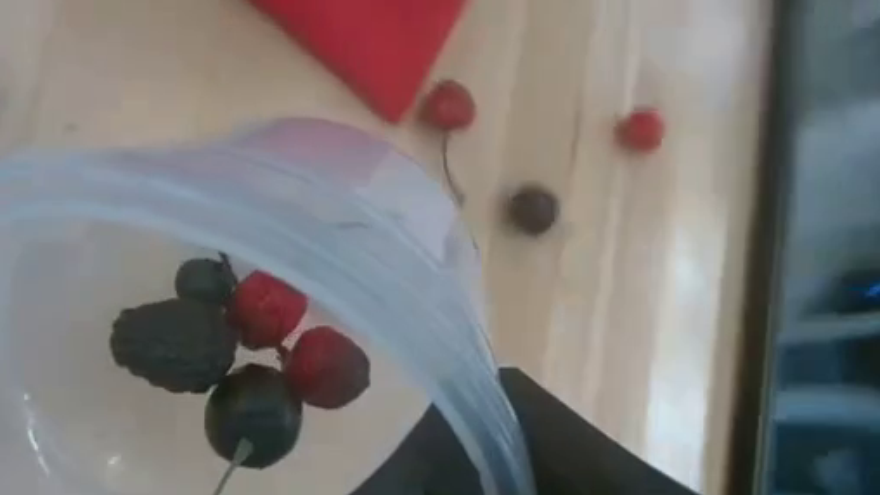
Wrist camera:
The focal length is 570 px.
Query: Suppose two grippers wait at opposite side edges of the image. Which one, right or left, has the longer reach to the blackberry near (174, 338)?
Result: right
Query: Was the camera aimed too far left to have the red cherry near (265, 310) centred?
Result: no
